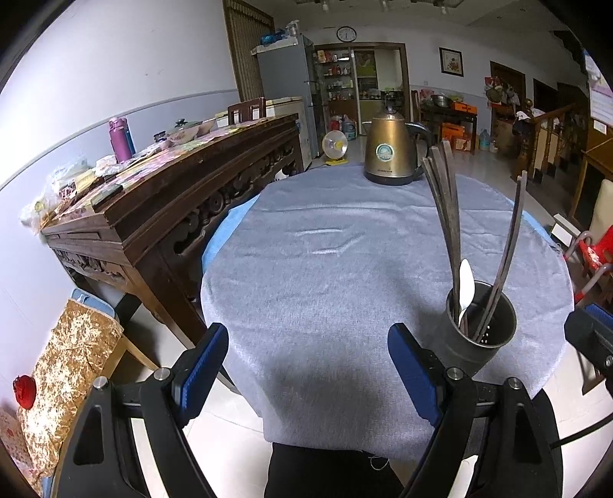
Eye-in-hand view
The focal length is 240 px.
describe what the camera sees Two black gripper arms reach toward a grey cloth-covered table with a gold kettle and a dark utensil holder, next to a carved wooden sideboard in a home interior.
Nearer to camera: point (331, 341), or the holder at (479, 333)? the holder at (479, 333)
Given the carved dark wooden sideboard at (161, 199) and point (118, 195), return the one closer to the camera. point (118, 195)
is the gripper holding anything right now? No, both grippers are empty.
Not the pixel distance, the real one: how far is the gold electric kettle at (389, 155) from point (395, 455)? 0.650 m
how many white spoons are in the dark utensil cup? There is one white spoon in the cup.
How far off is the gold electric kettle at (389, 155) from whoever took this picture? 0.569 m
